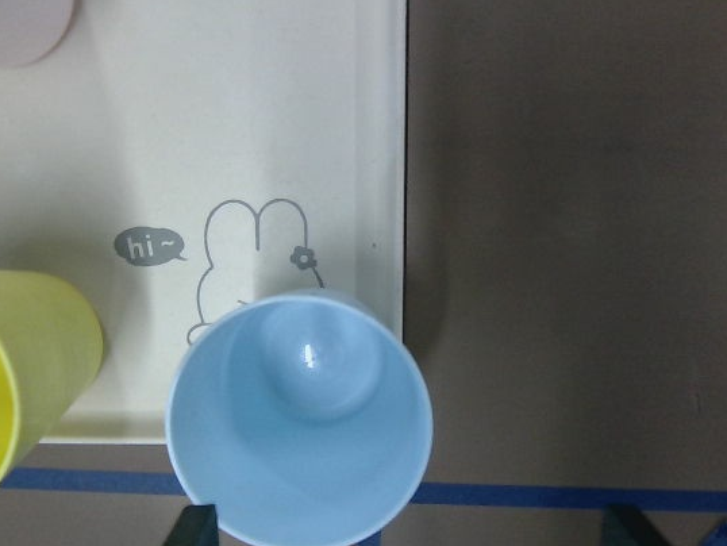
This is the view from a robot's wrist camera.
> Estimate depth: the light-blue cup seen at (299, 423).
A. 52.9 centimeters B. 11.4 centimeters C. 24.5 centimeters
C.
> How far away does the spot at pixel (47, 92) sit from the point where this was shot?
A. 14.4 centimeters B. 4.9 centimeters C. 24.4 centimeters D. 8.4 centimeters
C.
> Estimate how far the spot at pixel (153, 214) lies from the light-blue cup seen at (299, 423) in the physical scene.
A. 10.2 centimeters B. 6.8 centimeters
A.
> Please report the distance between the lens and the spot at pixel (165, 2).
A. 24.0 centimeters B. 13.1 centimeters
A.
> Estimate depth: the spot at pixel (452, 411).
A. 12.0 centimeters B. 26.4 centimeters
B.
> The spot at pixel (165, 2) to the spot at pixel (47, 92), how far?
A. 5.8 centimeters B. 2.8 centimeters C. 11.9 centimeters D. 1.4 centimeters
A.
